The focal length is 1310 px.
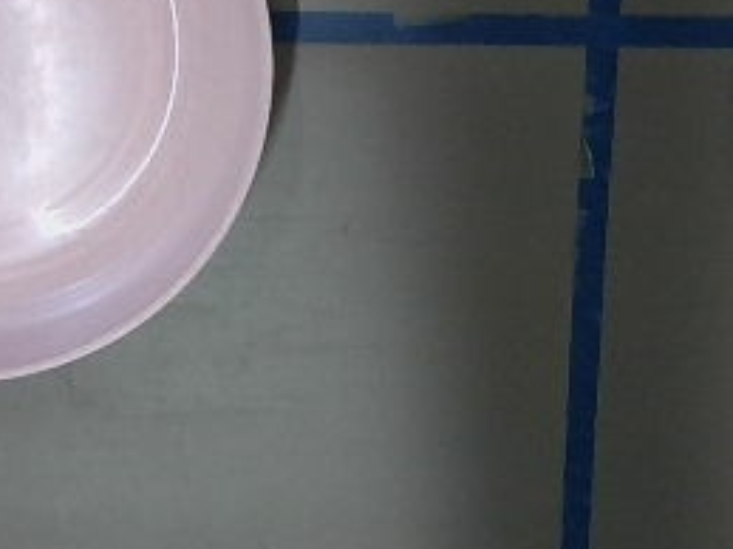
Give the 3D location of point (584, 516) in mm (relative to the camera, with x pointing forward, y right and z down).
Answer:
(446, 73, 80)

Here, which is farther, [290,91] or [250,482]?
[250,482]

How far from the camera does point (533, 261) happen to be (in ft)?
1.356

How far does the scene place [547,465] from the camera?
440 millimetres

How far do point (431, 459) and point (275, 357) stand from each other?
62 millimetres

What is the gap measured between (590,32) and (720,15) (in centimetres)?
3.9

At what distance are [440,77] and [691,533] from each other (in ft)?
0.588

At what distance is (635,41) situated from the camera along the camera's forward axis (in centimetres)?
38.8

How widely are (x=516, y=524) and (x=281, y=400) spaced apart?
9.0cm

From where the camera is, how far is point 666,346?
424mm

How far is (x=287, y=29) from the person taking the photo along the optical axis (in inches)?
15.16

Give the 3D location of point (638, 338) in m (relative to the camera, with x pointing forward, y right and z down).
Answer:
(0.423, 0.087, 0.020)

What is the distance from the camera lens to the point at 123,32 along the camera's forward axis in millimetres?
380

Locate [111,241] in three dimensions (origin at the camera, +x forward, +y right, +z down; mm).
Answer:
(401, -77, -10)

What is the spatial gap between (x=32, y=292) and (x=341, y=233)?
9.6 cm

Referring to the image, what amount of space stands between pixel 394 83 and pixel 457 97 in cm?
1.9

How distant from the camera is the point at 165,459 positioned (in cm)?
43.9

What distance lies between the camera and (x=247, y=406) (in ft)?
1.416

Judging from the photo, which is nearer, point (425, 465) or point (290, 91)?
point (290, 91)

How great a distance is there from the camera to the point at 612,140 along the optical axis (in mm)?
399
